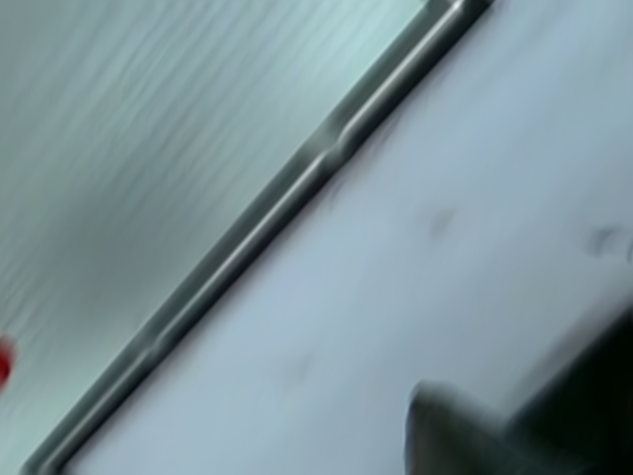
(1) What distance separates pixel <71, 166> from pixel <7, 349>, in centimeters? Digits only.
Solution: 4.3
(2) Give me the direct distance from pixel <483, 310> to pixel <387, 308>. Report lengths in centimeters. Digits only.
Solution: 12.1
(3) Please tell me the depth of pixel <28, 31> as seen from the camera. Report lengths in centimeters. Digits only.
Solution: 11.3
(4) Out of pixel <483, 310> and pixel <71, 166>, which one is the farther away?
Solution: pixel <483, 310>
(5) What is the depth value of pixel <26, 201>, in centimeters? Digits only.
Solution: 13.5
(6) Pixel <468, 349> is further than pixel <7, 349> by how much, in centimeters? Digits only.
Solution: 30.1
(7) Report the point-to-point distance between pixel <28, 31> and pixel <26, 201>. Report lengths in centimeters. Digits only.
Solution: 3.2
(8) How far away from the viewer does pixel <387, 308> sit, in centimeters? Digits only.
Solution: 30.3
